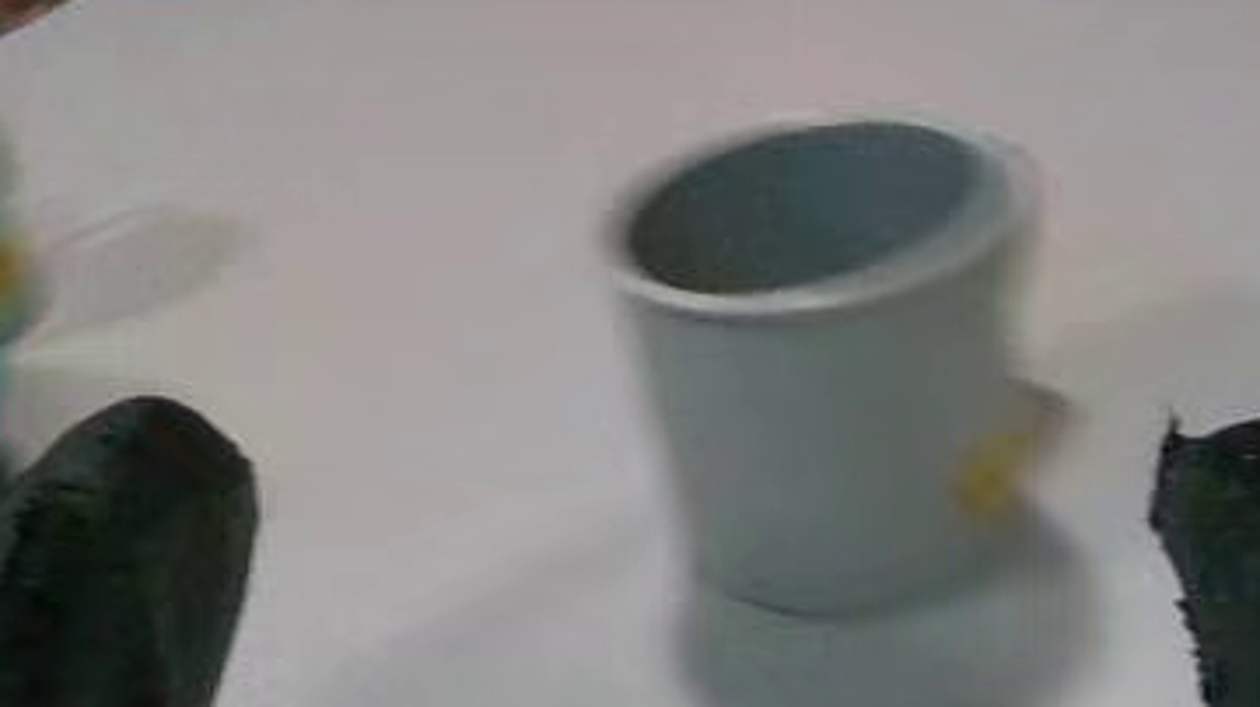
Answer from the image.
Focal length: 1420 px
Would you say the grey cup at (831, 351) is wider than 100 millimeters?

Nope

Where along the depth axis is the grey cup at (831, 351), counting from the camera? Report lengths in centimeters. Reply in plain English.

The camera is separated from the grey cup at (831, 351) by 25.3 centimeters.

